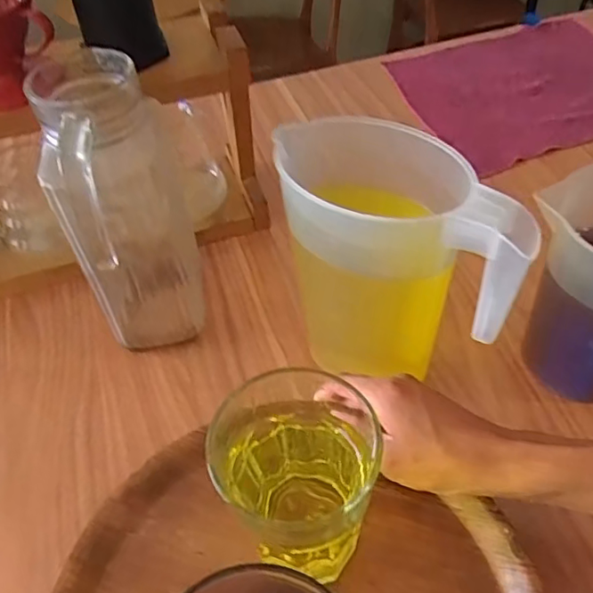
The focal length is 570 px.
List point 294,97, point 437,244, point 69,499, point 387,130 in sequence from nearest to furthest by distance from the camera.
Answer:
point 437,244, point 387,130, point 69,499, point 294,97

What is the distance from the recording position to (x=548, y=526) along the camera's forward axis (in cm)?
41.1

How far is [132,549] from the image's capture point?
379 mm

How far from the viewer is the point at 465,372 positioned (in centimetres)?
51.5

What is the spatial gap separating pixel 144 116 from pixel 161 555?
12.21 inches

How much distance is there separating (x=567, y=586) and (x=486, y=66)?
0.734 meters

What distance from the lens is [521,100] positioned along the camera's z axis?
80.8 cm

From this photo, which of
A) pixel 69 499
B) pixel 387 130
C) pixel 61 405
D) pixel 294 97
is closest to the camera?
pixel 387 130

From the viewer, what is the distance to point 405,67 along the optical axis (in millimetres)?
864

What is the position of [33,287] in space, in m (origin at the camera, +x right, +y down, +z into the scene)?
(-0.276, -0.010, 0.601)

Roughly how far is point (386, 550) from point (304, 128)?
0.298m

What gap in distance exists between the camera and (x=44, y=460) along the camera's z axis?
479mm

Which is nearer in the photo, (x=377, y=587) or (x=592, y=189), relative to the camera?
(x=377, y=587)

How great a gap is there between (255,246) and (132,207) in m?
0.231

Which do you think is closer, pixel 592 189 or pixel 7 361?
pixel 592 189

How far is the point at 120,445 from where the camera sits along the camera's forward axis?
0.489m

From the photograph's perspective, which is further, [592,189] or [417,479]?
[592,189]

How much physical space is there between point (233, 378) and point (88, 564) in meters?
0.199

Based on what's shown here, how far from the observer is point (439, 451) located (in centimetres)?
35.6

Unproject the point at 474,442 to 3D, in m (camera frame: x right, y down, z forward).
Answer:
(0.111, 0.091, 0.357)

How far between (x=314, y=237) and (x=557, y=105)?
1.788 feet

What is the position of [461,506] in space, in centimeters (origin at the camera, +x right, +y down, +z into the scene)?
(11.0, 14.0, 38.3)

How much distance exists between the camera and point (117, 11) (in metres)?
0.484
